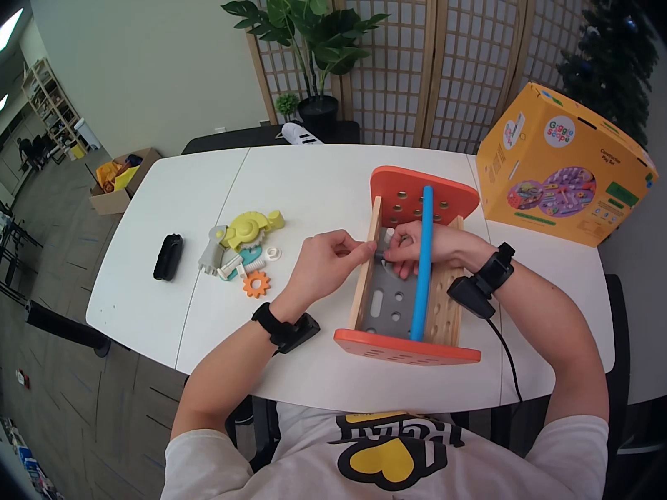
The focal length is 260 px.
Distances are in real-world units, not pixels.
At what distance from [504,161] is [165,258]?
29.66 inches

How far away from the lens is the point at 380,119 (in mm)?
1163

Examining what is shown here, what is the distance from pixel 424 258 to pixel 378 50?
3.342 ft

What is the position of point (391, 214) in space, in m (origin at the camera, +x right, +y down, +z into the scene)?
(0.100, -0.061, 0.433)

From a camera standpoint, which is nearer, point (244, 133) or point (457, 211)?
point (457, 211)

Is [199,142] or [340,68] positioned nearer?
[340,68]

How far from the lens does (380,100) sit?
1.065 m

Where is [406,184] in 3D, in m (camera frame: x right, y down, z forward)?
(0.113, -0.100, 0.376)

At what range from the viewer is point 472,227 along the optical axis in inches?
19.67

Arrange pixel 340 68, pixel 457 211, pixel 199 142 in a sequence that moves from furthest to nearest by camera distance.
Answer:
1. pixel 199 142
2. pixel 340 68
3. pixel 457 211

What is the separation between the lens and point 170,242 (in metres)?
0.523

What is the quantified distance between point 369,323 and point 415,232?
158 millimetres

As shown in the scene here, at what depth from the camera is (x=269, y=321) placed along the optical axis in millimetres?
311

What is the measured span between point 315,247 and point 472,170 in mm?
486

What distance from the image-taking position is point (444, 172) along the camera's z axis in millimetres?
577

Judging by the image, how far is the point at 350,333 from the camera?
256 millimetres

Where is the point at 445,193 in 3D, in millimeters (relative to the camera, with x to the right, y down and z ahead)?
(174, -86, 363)

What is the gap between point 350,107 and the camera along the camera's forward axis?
112.7cm

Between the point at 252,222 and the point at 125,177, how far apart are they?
5.330 feet

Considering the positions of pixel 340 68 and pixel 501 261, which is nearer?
pixel 501 261

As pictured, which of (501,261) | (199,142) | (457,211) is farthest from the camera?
(199,142)

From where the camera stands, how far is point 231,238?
0.483 meters

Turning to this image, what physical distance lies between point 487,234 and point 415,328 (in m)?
0.345
